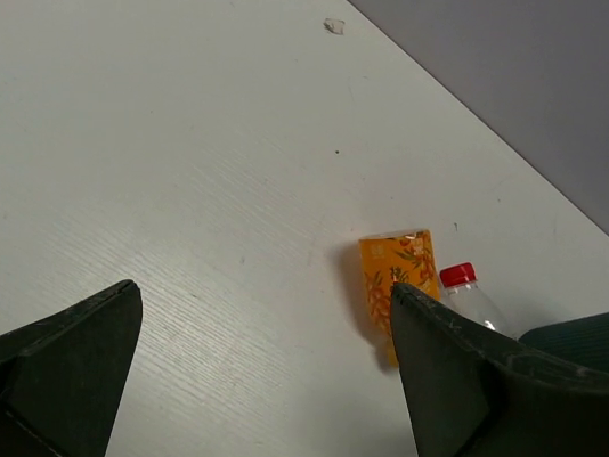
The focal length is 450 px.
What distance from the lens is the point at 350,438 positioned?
0.371m

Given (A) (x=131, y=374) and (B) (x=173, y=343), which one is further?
(B) (x=173, y=343)

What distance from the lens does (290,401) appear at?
0.357 metres

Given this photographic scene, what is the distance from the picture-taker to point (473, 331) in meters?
0.101

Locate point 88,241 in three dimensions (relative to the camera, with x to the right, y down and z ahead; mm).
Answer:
(-161, 9, 324)

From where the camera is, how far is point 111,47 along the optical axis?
382 millimetres

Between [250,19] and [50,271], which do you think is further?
[250,19]

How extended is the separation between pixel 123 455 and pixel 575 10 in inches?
22.07

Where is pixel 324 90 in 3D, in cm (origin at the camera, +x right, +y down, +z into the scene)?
(2.1, -14.6, 48.1)

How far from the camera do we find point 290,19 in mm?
491

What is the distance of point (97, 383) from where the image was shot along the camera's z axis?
0.363 ft

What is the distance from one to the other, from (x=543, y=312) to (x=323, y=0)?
1.458 ft

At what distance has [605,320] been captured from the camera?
431 mm

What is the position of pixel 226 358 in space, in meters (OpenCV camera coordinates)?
(-0.061, 0.102, 0.344)

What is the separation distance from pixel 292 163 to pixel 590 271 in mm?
436

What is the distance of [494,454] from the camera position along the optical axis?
7.7 centimetres

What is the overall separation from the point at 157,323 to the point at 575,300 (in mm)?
504

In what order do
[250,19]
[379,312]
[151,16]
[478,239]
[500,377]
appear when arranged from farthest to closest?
[478,239]
[250,19]
[151,16]
[379,312]
[500,377]

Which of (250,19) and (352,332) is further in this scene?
(250,19)

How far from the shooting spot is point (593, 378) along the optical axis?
0.236 ft

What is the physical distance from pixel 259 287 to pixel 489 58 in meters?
0.382

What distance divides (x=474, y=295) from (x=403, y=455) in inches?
6.34

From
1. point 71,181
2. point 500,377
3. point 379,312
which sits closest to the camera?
point 500,377
